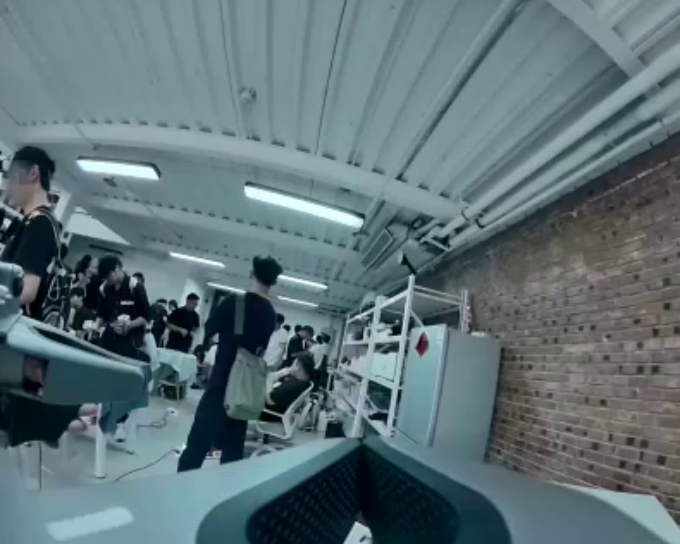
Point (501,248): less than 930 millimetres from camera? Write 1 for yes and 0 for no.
0
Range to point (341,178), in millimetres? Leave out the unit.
2212
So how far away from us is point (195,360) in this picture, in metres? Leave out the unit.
3.167
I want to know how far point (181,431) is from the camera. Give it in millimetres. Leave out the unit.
2155
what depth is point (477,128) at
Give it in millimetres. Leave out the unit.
1582
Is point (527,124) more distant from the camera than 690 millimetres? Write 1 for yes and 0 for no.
1
